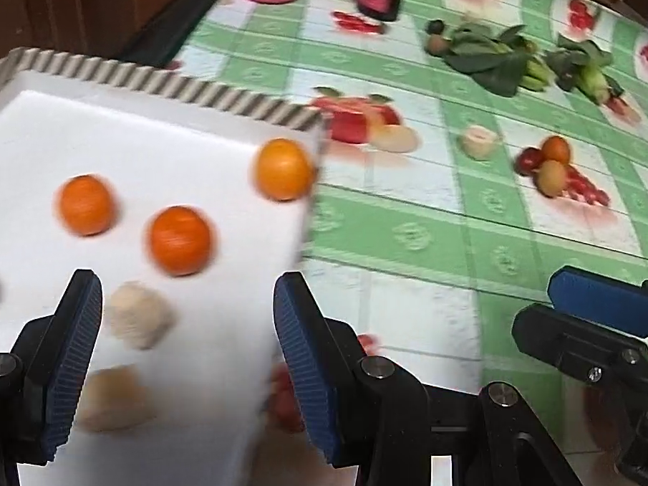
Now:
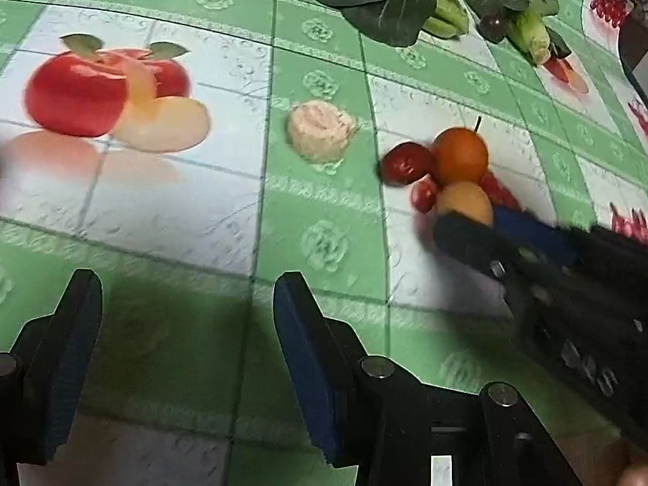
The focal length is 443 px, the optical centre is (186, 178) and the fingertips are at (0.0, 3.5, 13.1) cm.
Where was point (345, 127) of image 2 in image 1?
[492, 138]
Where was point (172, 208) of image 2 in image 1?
[413, 180]
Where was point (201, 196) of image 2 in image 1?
[426, 174]
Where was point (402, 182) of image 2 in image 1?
[526, 171]
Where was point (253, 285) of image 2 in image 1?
[465, 218]
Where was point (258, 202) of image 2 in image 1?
[455, 178]
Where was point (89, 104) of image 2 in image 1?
[350, 126]
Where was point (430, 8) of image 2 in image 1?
[524, 70]
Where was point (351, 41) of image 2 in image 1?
[480, 95]
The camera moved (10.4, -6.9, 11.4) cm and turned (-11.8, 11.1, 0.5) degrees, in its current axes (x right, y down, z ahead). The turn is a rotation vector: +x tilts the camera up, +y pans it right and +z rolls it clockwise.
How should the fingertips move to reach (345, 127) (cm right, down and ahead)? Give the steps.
In image 1: (492, 138)
Lens distortion: too large to triangulate
Depth ≈ 18.8 cm
Right of the camera ≈ 7.1 cm
Down from the camera ≈ -2.3 cm
Offset = (right, down, depth) - fingertips = (7.1, -2.3, 18.8) - (0.0, 3.5, 13.1) = (7.1, -5.8, 5.7) cm
Would the fingertips close on that exact spot? no
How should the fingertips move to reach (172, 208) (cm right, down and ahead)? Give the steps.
In image 1: (413, 180)
Lens distortion: too large to triangulate
Depth ≈ 17.4 cm
Right of the camera = (x - centre x) * depth / focal length = (172 - 186) * 17.4 / 443 = -0.5 cm
Down from the camera = (y - centre y) * depth / focal length = (208 - 178) * 17.4 / 443 = 1.2 cm
Offset = (right, down, depth) - fingertips = (-0.5, 1.2, 17.4) - (0.0, 3.5, 13.1) = (-0.5, -2.3, 4.3) cm
Would the fingertips close on that exact spot? no
